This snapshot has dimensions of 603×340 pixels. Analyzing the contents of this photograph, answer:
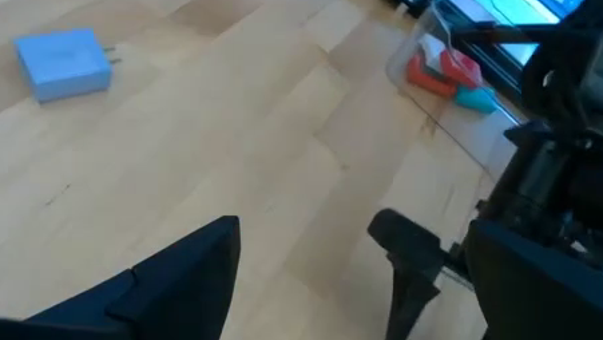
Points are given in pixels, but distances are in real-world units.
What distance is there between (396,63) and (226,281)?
503 millimetres

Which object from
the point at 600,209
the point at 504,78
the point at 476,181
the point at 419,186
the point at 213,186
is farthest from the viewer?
the point at 504,78

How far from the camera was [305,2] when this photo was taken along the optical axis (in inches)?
20.92

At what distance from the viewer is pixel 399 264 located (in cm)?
31.3

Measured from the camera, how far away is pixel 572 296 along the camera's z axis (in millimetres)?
67

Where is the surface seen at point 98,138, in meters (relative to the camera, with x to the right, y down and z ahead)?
(-0.159, -0.025, 0.342)

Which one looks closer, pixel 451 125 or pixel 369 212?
pixel 369 212

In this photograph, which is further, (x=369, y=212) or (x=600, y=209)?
(x=369, y=212)

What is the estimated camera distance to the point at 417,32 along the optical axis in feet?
1.72

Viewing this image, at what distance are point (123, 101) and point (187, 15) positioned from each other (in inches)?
5.04

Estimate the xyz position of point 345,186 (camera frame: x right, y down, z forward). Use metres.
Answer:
(0.044, 0.016, 0.426)

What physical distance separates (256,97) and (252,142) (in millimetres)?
54

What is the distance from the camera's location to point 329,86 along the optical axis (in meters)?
0.48

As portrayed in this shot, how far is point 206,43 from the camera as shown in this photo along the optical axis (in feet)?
1.42

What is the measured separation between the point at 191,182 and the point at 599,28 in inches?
12.54

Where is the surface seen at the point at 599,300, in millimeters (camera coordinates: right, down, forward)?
(45, 20, 64)

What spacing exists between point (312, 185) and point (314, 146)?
0.04 metres

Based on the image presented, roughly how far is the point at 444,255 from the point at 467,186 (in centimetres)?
21.6

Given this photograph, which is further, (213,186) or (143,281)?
(213,186)

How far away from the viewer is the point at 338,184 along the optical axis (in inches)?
16.70

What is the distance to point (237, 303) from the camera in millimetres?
331

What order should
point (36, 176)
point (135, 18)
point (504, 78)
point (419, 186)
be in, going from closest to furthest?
point (36, 176) → point (135, 18) → point (419, 186) → point (504, 78)

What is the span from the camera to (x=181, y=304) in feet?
0.24
